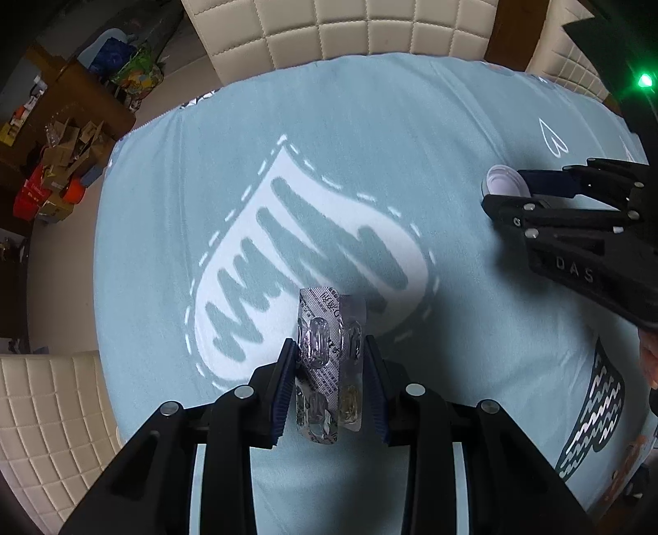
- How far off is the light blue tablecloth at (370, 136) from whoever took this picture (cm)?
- approximately 16 cm
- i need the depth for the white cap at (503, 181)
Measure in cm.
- approximately 13 cm
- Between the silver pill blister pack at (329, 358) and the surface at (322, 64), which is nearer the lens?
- the silver pill blister pack at (329, 358)
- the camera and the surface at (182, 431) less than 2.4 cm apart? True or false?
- false
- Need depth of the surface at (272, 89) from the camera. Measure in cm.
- approximately 18 cm
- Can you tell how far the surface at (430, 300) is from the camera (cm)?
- approximately 14 cm
